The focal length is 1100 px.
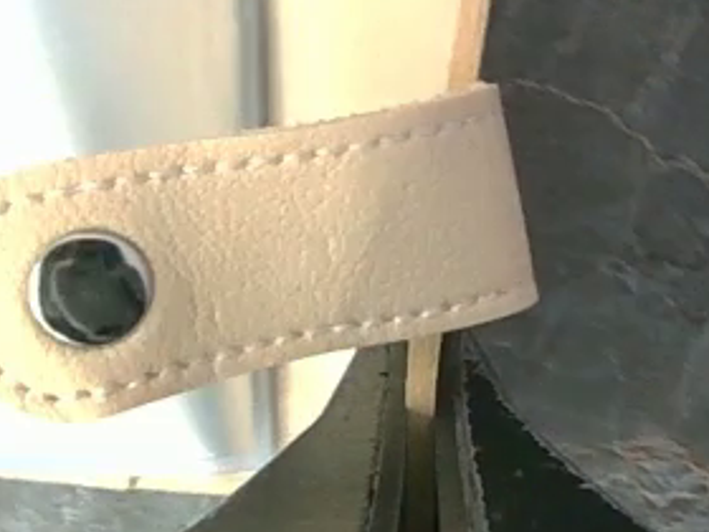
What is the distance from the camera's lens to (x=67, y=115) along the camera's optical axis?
159 mm

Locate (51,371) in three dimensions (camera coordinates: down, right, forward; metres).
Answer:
(0.009, -0.025, 0.092)

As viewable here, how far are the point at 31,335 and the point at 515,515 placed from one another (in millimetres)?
41

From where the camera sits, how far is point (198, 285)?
0.314 ft

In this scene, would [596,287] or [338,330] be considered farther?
[596,287]

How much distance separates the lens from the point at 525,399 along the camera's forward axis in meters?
0.162

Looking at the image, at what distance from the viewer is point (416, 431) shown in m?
0.106

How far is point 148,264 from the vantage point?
9.4 cm

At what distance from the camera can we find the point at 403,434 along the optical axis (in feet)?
0.346

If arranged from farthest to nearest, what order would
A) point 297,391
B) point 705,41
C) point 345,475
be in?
1. point 297,391
2. point 705,41
3. point 345,475

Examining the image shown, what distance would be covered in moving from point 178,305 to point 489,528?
0.033 meters

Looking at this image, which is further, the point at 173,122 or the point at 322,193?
the point at 173,122

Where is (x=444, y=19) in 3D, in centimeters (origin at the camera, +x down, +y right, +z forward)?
(-2.6, 1.0, 11.5)

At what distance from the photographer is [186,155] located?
95 millimetres

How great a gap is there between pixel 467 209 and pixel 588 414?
6.5 cm

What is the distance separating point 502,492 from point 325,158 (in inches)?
1.31

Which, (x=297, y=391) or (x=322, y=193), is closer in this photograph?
(x=322, y=193)

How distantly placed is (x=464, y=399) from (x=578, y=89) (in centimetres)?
6.3

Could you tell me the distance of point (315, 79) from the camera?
0.502 ft

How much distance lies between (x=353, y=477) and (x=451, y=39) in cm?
4.7

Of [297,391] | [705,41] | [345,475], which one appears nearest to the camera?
[345,475]

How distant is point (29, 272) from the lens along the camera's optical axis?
0.091m

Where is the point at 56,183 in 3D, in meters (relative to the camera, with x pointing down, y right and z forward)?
(-0.007, -0.024, 0.091)
